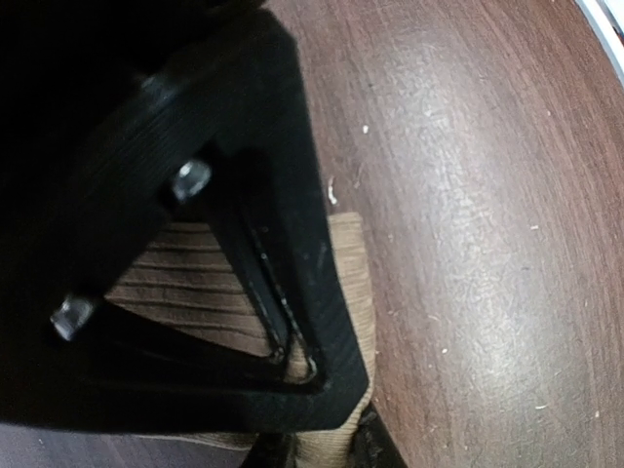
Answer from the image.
Point (77, 445) to point (538, 69), how far? Use cm.
25.4 centimeters.

Depth estimate for point (538, 69), please. Use cm.
9.1 centimeters.

As seen in the photo, which lies farther from the camera: point (156, 219) or point (77, 445)?
Point (77, 445).

Work out how far point (406, 247) is from the camera's viewpoint. Use cm.
9.5 centimeters.

How far off is point (474, 20) from whoever took this picture? Use cm.
9.4 centimeters.

Point (580, 227) to point (406, 247), how far? Use cm.
6.6 centimeters.

How far away does point (456, 364) sit from the point where this was shot? Use cm.
9.3 centimeters.

Tell me how far into the scene point (580, 227) sits, measured from the camera. Use cm.
9.0 centimeters.

